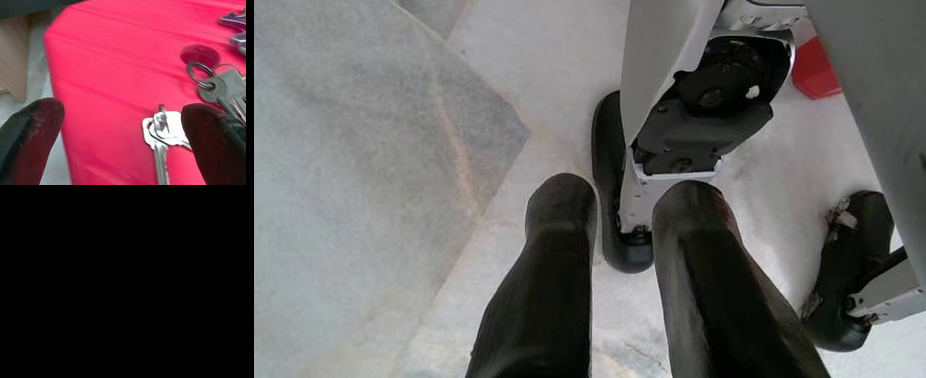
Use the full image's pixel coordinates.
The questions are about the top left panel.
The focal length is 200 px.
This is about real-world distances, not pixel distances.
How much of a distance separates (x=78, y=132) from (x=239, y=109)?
0.112 m

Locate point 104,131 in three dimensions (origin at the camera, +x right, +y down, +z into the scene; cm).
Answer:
(-1.3, 2.7, 13.7)

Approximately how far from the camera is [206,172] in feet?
0.267

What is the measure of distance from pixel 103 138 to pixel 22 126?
7.6 cm

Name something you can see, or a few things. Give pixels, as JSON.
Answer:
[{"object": "ring", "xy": [214, 73]}]

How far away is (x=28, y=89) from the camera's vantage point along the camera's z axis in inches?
27.81

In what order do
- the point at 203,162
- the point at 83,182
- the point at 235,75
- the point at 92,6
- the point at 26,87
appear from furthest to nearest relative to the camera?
the point at 26,87, the point at 92,6, the point at 235,75, the point at 83,182, the point at 203,162

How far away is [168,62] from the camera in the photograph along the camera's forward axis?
0.167 m

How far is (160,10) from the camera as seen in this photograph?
0.670 feet

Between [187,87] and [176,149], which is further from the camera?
[187,87]

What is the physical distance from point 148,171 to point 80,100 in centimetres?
7.2

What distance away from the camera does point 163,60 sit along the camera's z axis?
169 millimetres

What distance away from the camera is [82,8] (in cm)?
21.6

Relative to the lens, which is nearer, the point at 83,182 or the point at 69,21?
the point at 83,182

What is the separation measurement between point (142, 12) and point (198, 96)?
109 millimetres

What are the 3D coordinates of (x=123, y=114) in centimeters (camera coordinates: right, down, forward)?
(0.0, 1.6, 14.3)

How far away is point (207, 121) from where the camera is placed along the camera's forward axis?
0.081m

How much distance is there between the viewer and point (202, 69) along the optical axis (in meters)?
0.161
